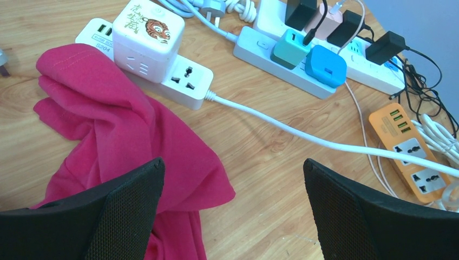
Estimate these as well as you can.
If air were blown at the orange power strip @ column 427, row 181 from the photo's middle outward, which way would the orange power strip @ column 427, row 181 be pushed, left or right?
A: left B: right

B

Within the frame, could more equal-width items be lined up side by side to the right of the pink cloth @ column 98, row 109 than to its left?
A: yes B: no

A

